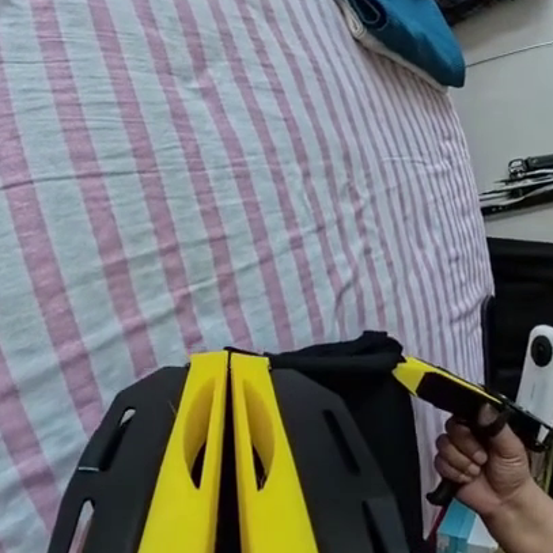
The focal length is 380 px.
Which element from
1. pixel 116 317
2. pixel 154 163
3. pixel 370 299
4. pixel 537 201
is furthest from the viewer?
pixel 537 201

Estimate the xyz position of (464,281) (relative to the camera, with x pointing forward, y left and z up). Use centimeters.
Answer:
(61.7, -31.7, 0.1)

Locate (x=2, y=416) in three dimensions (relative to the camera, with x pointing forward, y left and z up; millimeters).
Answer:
(130, 119, -57)

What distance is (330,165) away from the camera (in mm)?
367

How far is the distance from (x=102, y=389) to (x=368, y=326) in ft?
0.888

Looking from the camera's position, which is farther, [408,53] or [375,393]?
[408,53]

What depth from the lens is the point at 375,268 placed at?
1.318 ft

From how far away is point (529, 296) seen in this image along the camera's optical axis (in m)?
1.204

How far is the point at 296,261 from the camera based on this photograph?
1.000 feet

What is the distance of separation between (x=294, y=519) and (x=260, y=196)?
9.69 inches

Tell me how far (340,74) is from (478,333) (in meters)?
0.550

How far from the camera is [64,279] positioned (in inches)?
6.56

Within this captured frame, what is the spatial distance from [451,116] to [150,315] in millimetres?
777

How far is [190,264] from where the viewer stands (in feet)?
0.754

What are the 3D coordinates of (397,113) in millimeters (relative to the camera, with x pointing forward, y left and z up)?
(531, -177, 238)

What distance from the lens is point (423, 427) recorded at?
46.5 cm

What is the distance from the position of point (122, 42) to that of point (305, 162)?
0.581 feet

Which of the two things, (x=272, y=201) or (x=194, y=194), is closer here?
(x=194, y=194)

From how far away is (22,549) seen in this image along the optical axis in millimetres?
118

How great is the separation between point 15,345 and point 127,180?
0.109 m

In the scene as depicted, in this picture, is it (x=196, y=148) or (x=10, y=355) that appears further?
(x=196, y=148)

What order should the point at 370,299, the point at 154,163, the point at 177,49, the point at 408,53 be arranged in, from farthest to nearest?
the point at 408,53 > the point at 370,299 > the point at 177,49 > the point at 154,163

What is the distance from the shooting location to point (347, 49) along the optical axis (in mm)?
461
